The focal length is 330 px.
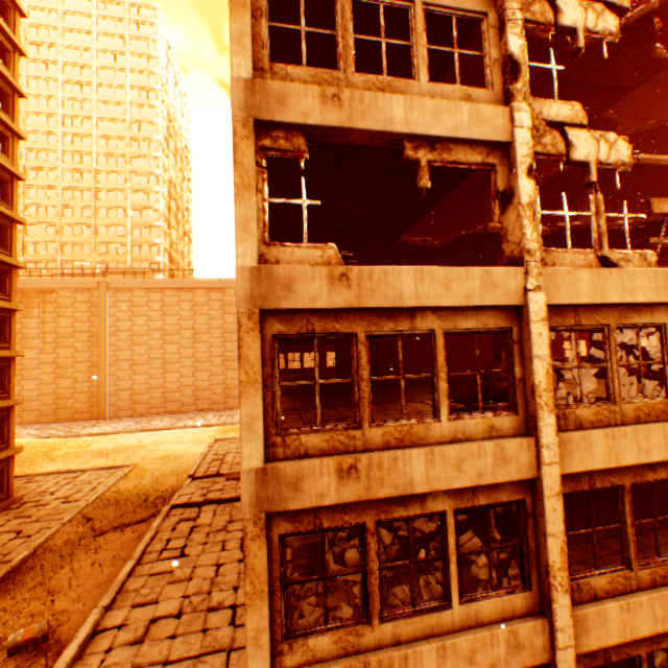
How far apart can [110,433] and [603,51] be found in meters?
44.1

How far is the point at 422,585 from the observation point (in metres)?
6.65

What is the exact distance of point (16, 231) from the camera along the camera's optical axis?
22344 mm

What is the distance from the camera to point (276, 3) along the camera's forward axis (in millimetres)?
6641

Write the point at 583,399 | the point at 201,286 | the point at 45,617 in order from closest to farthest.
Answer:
the point at 583,399 → the point at 45,617 → the point at 201,286

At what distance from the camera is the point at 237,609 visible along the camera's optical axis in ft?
35.3

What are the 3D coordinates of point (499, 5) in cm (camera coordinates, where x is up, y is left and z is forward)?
(621, -313, 632)

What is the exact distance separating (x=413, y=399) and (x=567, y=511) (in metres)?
5.10

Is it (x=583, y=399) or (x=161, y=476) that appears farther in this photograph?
(x=161, y=476)

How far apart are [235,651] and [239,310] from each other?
33.2 feet

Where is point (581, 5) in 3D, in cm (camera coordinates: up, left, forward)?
(673, -508, 685)

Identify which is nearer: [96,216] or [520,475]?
[520,475]

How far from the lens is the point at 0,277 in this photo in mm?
21812

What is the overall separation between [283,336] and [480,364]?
20089 mm

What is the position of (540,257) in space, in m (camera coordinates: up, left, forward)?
(1.43, -3.84, 6.22)

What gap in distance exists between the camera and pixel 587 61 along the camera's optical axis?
11.9m

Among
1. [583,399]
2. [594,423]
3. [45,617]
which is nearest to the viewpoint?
[594,423]

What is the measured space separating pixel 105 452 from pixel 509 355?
118 ft

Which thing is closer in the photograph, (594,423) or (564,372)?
(594,423)

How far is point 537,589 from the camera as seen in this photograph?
5.77 m

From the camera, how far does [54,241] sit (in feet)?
174

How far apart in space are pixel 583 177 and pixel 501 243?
228cm

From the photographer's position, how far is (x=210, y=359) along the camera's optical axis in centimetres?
4750
